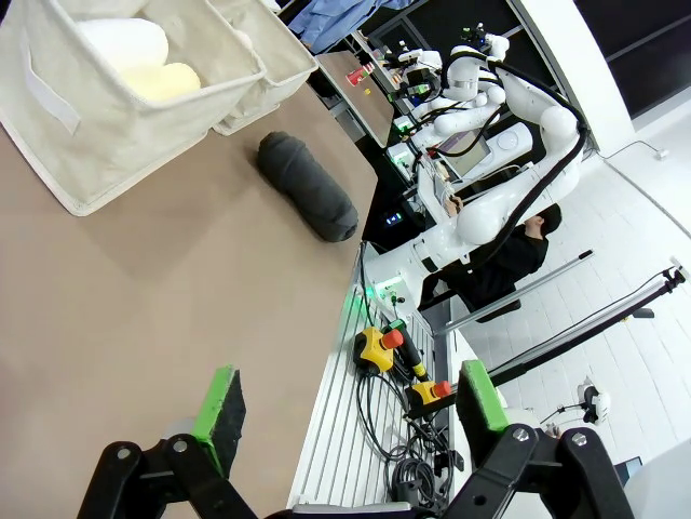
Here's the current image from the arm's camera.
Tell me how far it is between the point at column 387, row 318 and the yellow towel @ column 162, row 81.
Approx. 32 inches
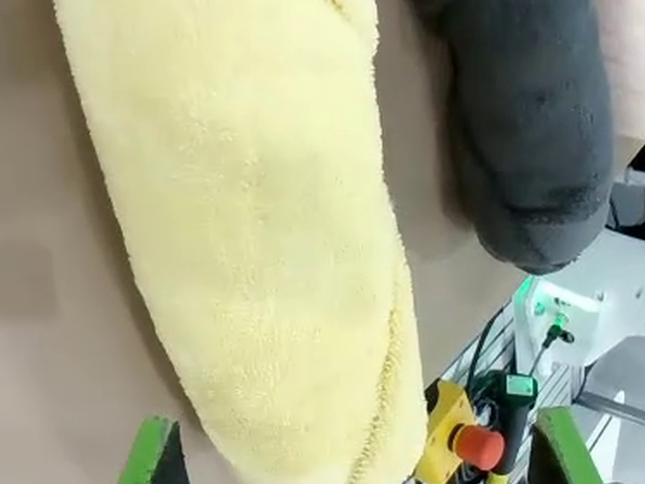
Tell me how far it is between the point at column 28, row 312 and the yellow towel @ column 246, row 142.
Approx. 4 inches
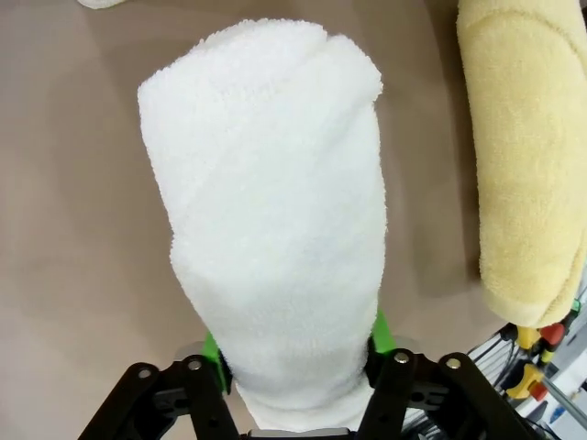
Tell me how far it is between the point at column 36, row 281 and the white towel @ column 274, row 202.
Approx. 6 inches
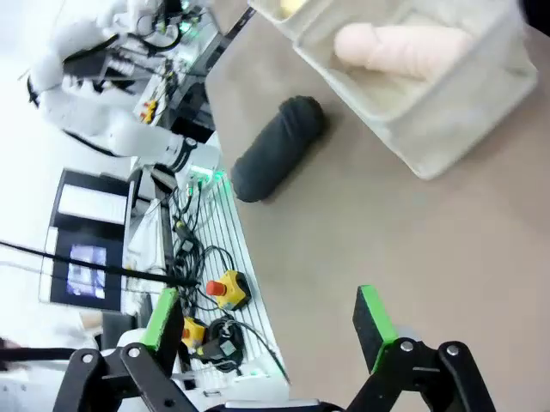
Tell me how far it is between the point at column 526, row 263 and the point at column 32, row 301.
Approx. 101 inches
